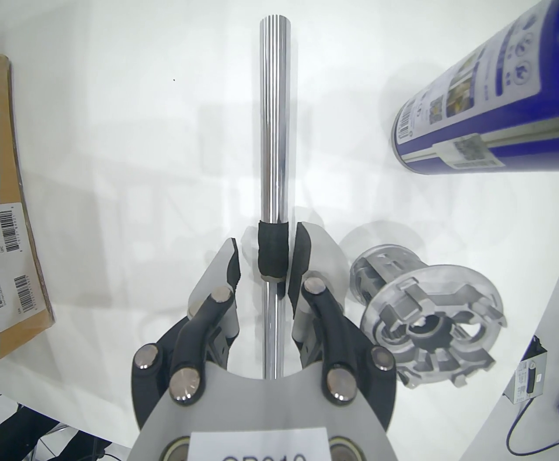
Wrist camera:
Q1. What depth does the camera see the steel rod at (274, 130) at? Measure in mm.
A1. 115

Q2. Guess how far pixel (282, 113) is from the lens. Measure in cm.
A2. 11.3

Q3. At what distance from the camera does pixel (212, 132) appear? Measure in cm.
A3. 13.1

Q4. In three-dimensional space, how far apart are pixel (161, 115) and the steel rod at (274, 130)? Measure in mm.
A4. 77

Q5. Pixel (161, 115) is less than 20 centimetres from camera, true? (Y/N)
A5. Y

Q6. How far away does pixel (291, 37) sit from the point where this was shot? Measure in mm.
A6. 110

